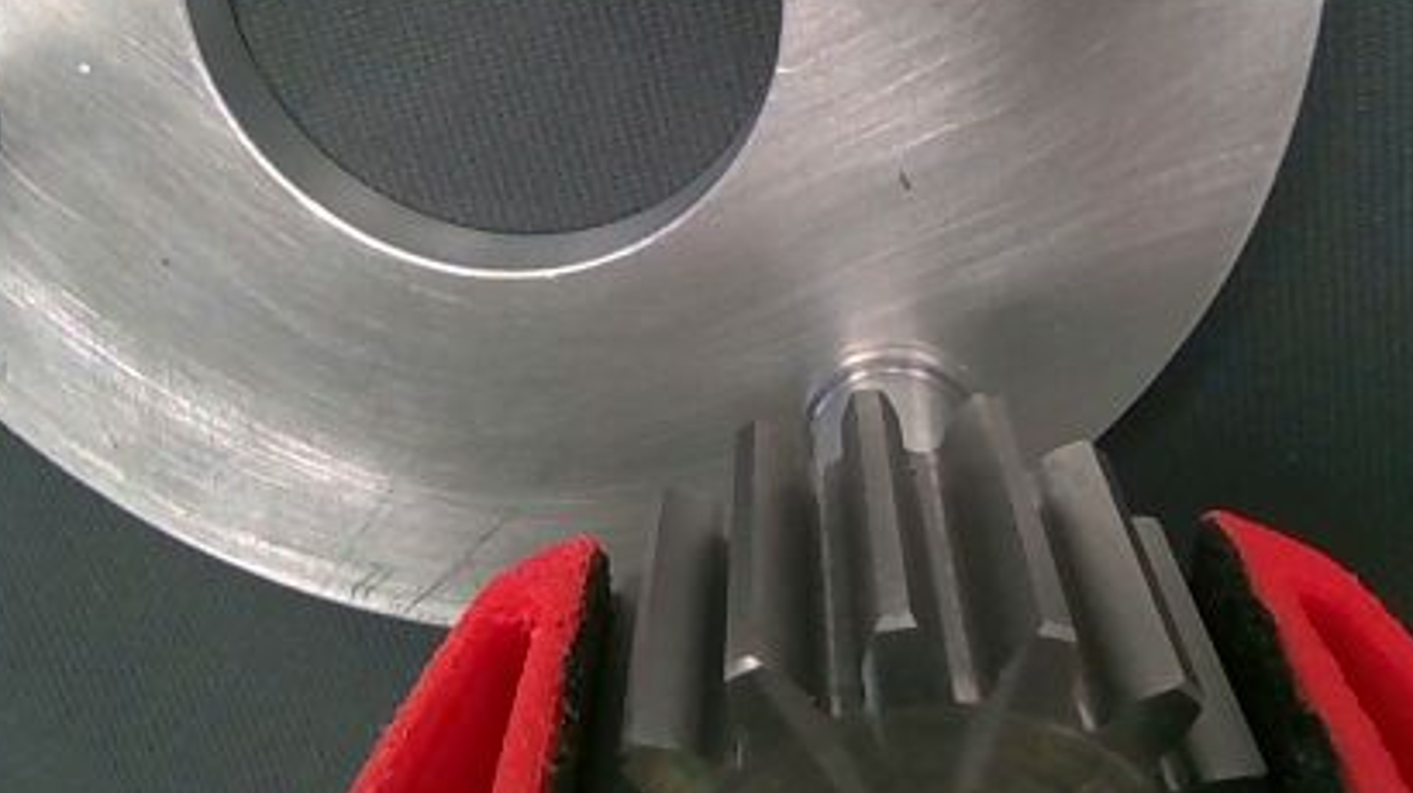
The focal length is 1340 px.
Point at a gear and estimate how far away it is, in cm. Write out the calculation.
Pixel: (928, 763)
Opposite edges: (608, 722), (1242, 722)
Size in pixels = 1242 - 608 = 634 px
True size ≈ 3.8 cm
Distance = focal length · true size / size in pixels = 1340 · 3.8 / 634 = 8.0 cm
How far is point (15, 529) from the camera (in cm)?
14.5
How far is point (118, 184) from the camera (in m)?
0.117
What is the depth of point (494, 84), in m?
0.118
